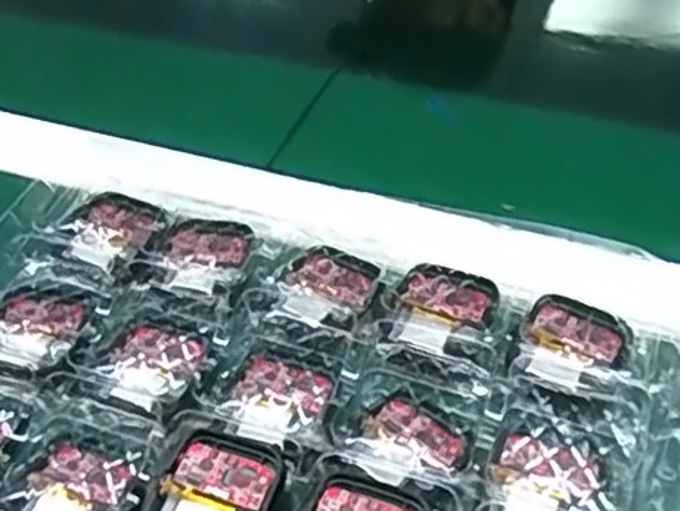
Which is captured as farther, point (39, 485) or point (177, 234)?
point (177, 234)

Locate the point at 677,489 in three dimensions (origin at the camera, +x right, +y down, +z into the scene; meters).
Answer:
(0.099, 0.069, 0.250)

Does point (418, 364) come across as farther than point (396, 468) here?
Yes

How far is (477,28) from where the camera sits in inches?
46.65

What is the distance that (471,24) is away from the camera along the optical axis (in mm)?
1185

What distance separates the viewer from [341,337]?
12.09 inches

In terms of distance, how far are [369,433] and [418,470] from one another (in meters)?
0.021

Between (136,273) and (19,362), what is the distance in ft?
0.182

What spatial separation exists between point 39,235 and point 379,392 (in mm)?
157

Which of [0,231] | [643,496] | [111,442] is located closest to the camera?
[643,496]

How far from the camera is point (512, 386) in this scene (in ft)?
0.948

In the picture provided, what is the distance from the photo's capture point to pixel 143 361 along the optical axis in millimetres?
303

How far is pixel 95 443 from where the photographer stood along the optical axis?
28.1 cm

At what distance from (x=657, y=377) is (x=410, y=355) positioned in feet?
0.270

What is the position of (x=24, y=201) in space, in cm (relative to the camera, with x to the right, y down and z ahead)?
(-13.3, -2.3, 34.8)

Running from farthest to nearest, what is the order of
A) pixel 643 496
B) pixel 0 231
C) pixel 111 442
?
pixel 0 231, pixel 111 442, pixel 643 496

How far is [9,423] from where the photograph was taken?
0.937ft

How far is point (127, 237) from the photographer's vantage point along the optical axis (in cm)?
34.7

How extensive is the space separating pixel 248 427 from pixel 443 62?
978mm

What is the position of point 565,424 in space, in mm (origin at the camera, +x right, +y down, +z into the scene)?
(73, 55, 275)

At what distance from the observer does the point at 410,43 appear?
119.4 centimetres

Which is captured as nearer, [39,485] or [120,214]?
[39,485]
